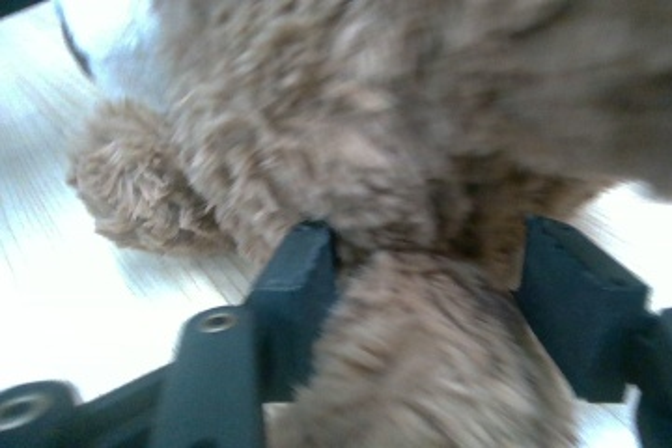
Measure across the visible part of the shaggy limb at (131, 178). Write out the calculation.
True size ≈ 5.9 cm
Edges: (95, 112), (172, 253)
Size in pixels = sqrt((172 - 95)^2 + (253 - 112)^2) = 161 px
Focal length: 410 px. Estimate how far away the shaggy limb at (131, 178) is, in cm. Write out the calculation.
Distance from the camera = focal length * true size / size in pixels = 410 * 5.9 / 161 = 15.0 cm
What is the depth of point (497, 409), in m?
0.07
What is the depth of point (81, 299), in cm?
16.3
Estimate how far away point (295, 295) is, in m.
0.07
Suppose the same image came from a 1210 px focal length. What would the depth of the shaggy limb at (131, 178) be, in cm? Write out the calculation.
Distance from the camera = focal length * true size / size in pixels = 1210 * 5.9 / 161 = 44.3 cm
